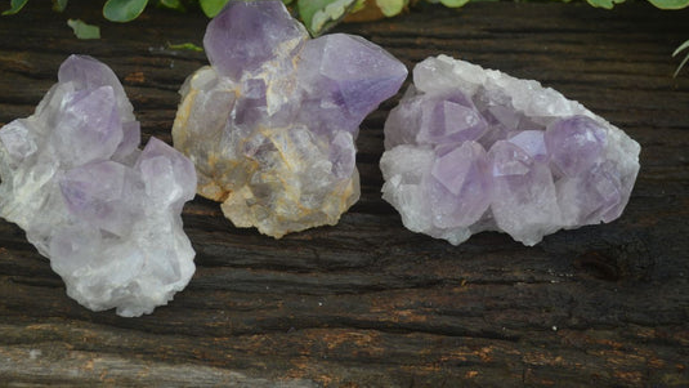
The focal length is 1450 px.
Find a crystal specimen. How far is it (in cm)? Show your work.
Location: (501, 156)
Endpoints: (385, 138), (635, 177)
Apparent size = √((635 − 385)² + (177 − 138)²) = 253 px
Real size ≈ 11.4 cm
Distance from the camera = focal length × real size ÷ apparent size = 1450 × 11.4 ÷ 253 = 65.3 cm
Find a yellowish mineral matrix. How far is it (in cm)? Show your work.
Location: (280, 116)
Endpoints: (264, 232), (292, 18)
Apparent size = √((292 − 264)² + (232 − 18)²) = 216 px
Real size ≈ 9.7 cm
Distance from the camera = focal length × real size ÷ apparent size = 1450 × 9.7 ÷ 216 = 65.1 cm
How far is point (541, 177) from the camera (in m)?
0.651
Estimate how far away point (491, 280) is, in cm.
64.7
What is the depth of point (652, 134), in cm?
70.0
